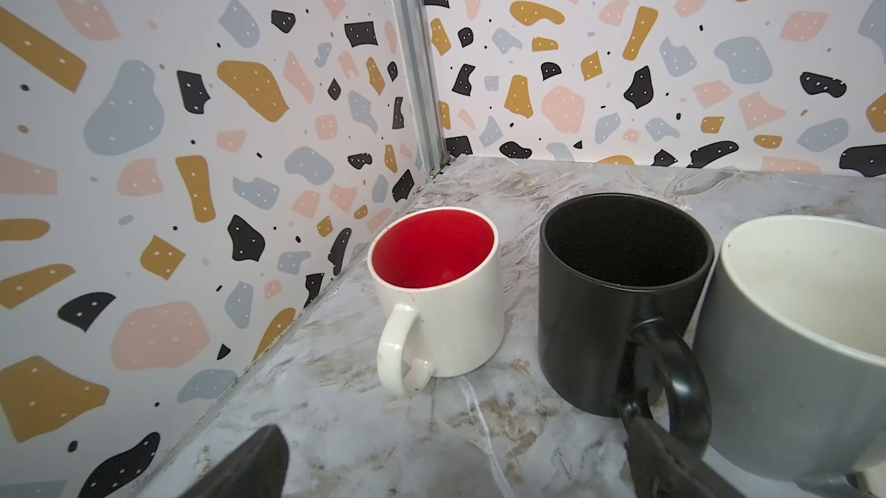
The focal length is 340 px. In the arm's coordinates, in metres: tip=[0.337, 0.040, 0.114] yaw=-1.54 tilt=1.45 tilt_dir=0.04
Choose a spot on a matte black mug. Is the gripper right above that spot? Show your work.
Matte black mug: at (612, 298)
Going straight down, the gripper lands: below the image
Gap right in the image ≈ 0.065 m
Gap up in the image ≈ 0.061 m
Image right, in the arm's axes = (cos(yaw), sin(yaw)) = (cos(-1.54), sin(-1.54)) = (0.031, -1.000)
Image up, in the arm's axes = (-sin(yaw), cos(yaw)) = (1.000, 0.031)
Move = gap right * image right + gap up * image up = 0.065 * (0.031, -1.000) + 0.061 * (1.000, 0.031) = (0.063, -0.063) m
Target = tip + move = (0.337, 0.040) + (0.063, -0.063) = (0.400, -0.023) m
Distance to move = sqrt(0.063^2 + (-0.063)^2) = 0.089 m
Lined up (within 0.02 m)? 0.089 >= 0.02, so no
